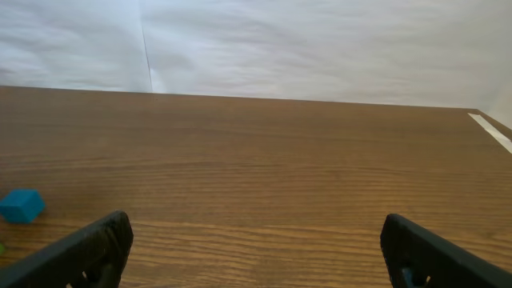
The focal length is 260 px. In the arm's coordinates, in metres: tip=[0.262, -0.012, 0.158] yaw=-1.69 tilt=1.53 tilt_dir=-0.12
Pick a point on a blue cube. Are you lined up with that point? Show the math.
Blue cube: pixel (21, 205)
Where the gripper would land if it went straight down: below the picture
Offset right in the picture ≈ -0.257 m
Offset up in the picture ≈ 0.140 m
Picture right, in the arm's axes = (cos(yaw), sin(yaw)) = (cos(-1.69), sin(-1.69)) = (-0.119, -0.993)
Picture up, in the arm's axes = (-sin(yaw), cos(yaw)) = (0.993, -0.119)
Move = offset right × picture right + offset up × picture up = -0.257 × (-0.119, -0.993) + 0.140 × (0.993, -0.119) = (0.170, 0.239) m
New position = tip + move = (0.262, -0.012) + (0.170, 0.239) = (0.432, 0.227) m
Distance to move = √(0.170² + 0.239²) = 0.293 m
Lined up (within 0.02 m)? 0.293 ≥ 0.02, so no
